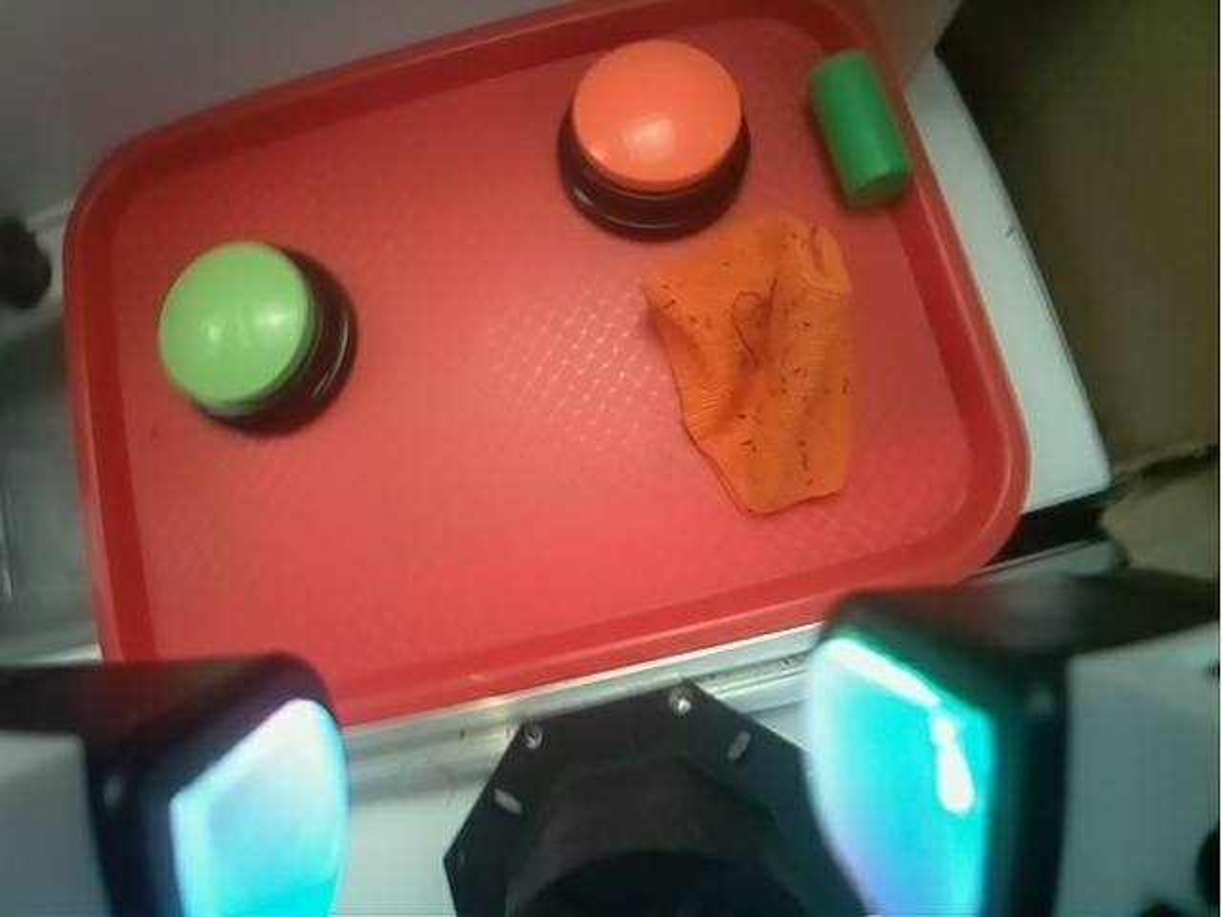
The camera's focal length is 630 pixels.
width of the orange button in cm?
7.3 centimeters

